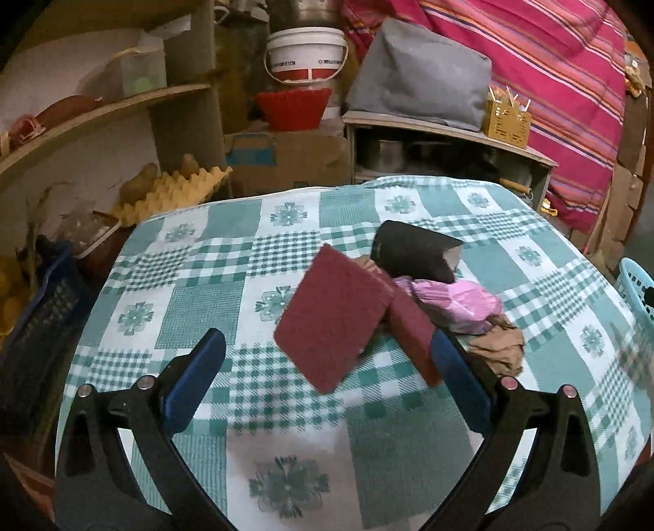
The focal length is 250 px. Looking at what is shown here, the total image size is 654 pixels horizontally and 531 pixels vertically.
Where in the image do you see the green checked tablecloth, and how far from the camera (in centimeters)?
[229, 294], 22.7 centimeters

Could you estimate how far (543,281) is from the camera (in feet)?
0.736

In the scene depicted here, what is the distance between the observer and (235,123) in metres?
0.699

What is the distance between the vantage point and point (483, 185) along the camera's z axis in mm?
414

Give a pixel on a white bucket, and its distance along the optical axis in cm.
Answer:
(307, 53), 64.6 cm

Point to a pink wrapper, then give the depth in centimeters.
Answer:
(462, 302), 14.6 centimeters

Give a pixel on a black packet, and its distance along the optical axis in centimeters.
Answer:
(413,253), 18.7 centimeters

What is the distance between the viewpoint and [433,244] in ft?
0.584

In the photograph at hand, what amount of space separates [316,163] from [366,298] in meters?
0.561

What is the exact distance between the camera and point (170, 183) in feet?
1.930

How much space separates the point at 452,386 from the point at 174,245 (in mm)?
332

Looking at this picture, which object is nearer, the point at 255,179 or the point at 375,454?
the point at 375,454

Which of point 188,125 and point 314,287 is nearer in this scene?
point 314,287

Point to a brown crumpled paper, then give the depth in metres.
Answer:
(499,351), 0.131 metres

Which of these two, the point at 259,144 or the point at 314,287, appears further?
the point at 259,144

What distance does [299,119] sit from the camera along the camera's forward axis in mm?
643

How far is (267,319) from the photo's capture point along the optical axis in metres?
0.205

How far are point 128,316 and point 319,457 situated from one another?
226 millimetres

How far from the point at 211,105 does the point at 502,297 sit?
0.747 m

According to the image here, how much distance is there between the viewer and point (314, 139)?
0.604 meters

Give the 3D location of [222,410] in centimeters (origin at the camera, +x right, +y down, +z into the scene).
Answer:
(-7.2, 10.4, 14.1)

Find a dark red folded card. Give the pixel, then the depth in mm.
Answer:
(335,323), 155 mm

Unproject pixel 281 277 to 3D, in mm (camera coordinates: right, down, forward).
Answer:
(-45, 17, 245)
